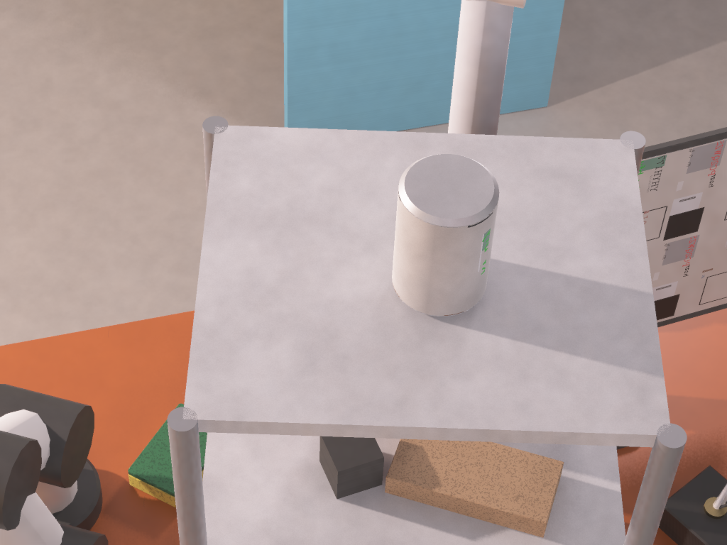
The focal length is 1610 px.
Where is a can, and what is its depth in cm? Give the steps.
Location: (444, 234)
Endpoints: (436, 316), (452, 154)
Size in the image = sqrt((452 - 436)**2 + (316 - 154)**2) = 163 px
True size ~ 12.6 cm
Distance = focal length * true size / size in the image = 1610 * 12.6 / 163 = 124.5 cm
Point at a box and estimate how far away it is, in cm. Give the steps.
Location: (478, 481)
Endpoints: (395, 454), (554, 500)
Size in the image = sqrt((554 - 395)**2 + (500 - 454)**2) = 166 px
True size ~ 13.8 cm
Distance = focal length * true size / size in the image = 1610 * 13.8 / 166 = 133.8 cm
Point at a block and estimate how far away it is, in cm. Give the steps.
Location: (351, 464)
Endpoints: (322, 468), (383, 468)
Size in the image = 383 - 322 = 61 px
True size ~ 5.3 cm
Distance = focal length * true size / size in the image = 1610 * 5.3 / 61 = 139.9 cm
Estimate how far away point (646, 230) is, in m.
1.722
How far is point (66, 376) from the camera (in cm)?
193.1
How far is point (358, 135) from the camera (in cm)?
136.2
